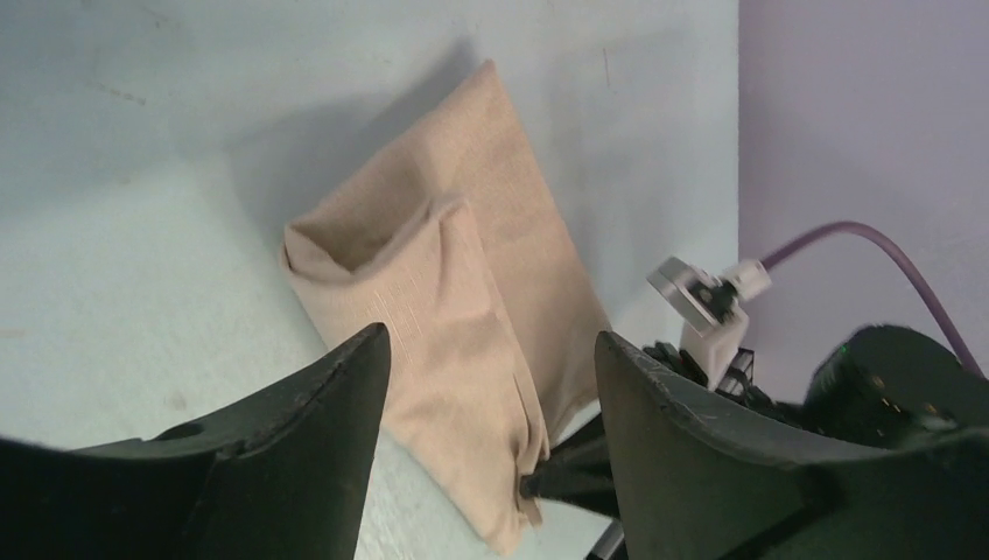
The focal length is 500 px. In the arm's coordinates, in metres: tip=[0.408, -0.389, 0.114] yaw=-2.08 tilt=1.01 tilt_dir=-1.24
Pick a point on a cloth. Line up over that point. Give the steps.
Cloth: at (430, 251)
Spot straight below the gripper: (371, 307)
Gap right in the picture ≈ 0.027 m
Gap up in the picture ≈ 0.019 m
Picture right, in the arm's axes = (cos(yaw), sin(yaw)) = (cos(-2.08), sin(-2.08)) = (-0.487, -0.873)
Picture up, in the arm's axes = (-sin(yaw), cos(yaw)) = (0.873, -0.487)
Move = gap right × picture right + gap up × picture up = 0.027 × (-0.487, -0.873) + 0.019 × (0.873, -0.487) = (0.003, -0.033) m
Goal = tip + move = (0.408, -0.389) + (0.003, -0.033) = (0.411, -0.422) m
Distance to move = √(0.003² + (-0.033)²) = 0.033 m
Already lined up (within 0.02 m)? 0.033 ≥ 0.02, so no
